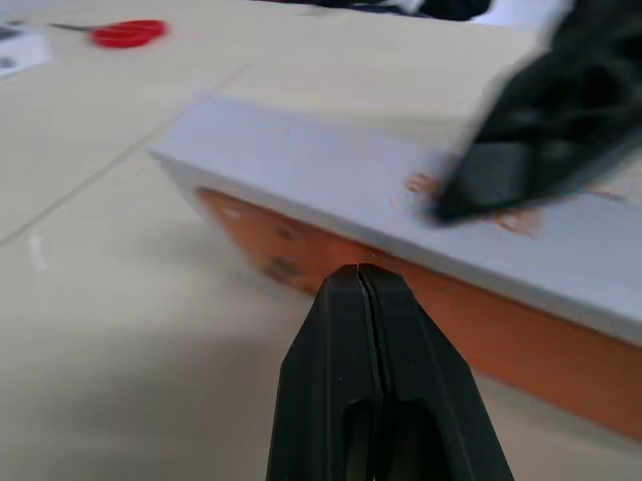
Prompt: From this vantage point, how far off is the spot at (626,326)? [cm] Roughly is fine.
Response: 8 cm

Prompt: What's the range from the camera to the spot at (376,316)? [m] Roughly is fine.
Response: 0.07 m

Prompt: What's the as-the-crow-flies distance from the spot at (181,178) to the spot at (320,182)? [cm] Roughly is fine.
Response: 5 cm

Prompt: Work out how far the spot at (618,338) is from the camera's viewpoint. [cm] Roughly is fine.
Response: 9 cm

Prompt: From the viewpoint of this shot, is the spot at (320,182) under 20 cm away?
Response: Yes

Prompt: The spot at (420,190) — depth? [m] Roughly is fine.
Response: 0.10 m

